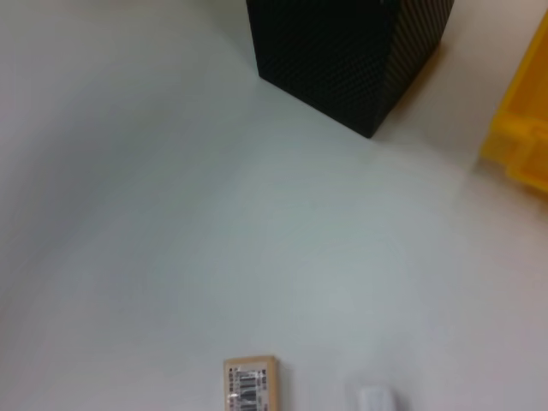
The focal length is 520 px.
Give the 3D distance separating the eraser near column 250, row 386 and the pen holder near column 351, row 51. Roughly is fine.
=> Roughly 14cm.
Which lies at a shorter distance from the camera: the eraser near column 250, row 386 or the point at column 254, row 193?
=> The eraser near column 250, row 386.
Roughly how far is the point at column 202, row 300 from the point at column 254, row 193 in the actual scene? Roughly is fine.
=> Roughly 6cm.
